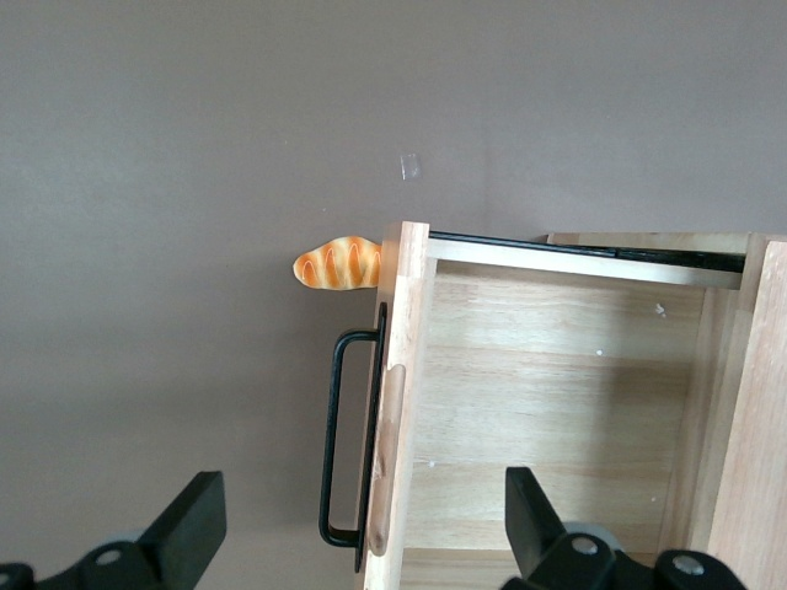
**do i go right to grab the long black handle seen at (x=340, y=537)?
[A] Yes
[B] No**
[B]

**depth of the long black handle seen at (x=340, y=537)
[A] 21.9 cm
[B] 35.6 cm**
[B]

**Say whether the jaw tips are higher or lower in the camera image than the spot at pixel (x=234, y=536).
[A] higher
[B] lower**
[A]

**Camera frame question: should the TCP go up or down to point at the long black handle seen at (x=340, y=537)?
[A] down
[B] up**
[A]

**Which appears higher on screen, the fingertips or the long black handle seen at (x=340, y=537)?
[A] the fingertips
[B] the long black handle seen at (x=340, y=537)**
[A]

